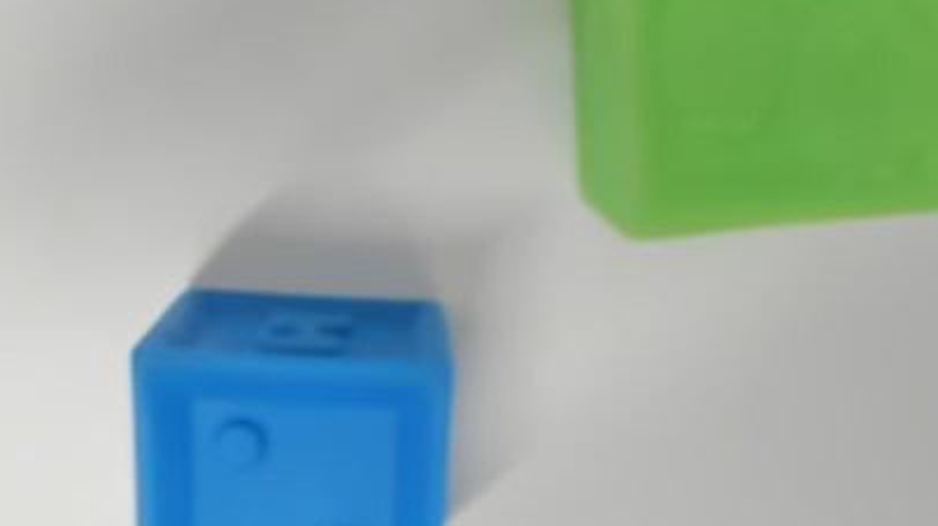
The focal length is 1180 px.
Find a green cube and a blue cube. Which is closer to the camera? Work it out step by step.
Green cube: at (778, 17), depth ≈ 18.0 cm
Blue cube: at (292, 413), depth ≈ 20.1 cm
Comparison: 18.0 < 20.1
Closer to the camera: green cube
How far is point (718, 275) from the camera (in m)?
0.24
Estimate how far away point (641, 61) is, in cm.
18.1
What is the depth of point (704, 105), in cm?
18.3
